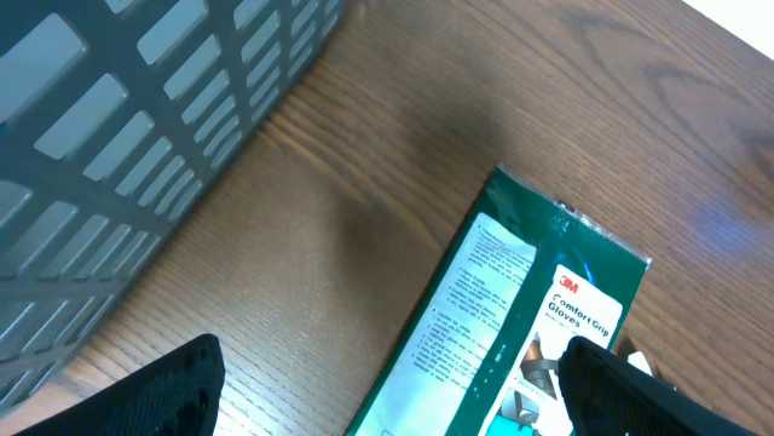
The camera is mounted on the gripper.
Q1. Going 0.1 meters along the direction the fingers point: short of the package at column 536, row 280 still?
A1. yes

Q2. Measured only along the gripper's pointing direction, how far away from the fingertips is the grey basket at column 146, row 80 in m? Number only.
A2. 0.054

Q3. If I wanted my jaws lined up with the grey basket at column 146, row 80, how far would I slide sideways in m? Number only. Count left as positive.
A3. 0.073

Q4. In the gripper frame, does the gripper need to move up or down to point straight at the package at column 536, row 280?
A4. down

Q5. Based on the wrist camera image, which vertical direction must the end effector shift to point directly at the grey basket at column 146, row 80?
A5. up

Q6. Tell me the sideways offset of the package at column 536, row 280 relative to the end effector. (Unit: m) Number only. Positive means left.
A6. -0.105

